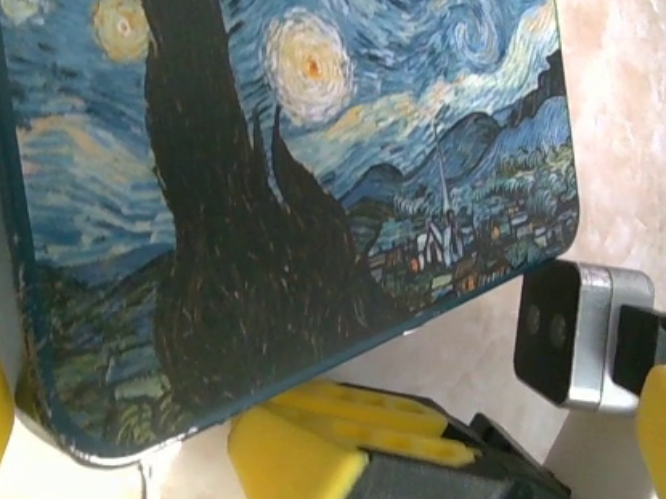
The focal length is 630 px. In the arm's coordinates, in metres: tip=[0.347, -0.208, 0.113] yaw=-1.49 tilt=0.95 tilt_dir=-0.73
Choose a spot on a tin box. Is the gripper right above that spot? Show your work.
Tin box: at (299, 61)
Where the gripper would land: (228, 370)
Error right in the image ≈ 0.014 m
Error up in the image ≈ 0.058 m
Image right, in the arm's axes = (cos(yaw), sin(yaw)) = (cos(-1.49), sin(-1.49)) = (0.081, -0.997)
Image up, in the arm's axes = (-sin(yaw), cos(yaw)) = (0.997, 0.081)
Move = error right × image right + error up × image up = 0.014 × (0.081, -0.997) + 0.058 × (0.997, 0.081) = (0.059, -0.009) m
Target = tip + move = (0.347, -0.208) + (0.059, -0.009) = (0.406, -0.217) m
Distance to move = √(0.059² + (-0.009)²) = 0.060 m
Lined up (within 0.02 m)? 0.060 ≥ 0.02, so no
